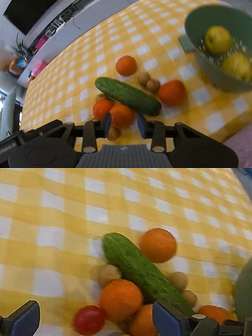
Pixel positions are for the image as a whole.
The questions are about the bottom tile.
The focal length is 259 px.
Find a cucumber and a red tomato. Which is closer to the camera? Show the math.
Cucumber: pixel (143, 278), depth: about 26.2 cm
Red tomato: pixel (90, 320), depth: about 22.4 cm
Comparison: 22.4 < 26.2
Closer to the camera: red tomato
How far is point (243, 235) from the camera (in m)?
0.479
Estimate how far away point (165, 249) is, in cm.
30.5
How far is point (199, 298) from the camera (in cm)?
32.3
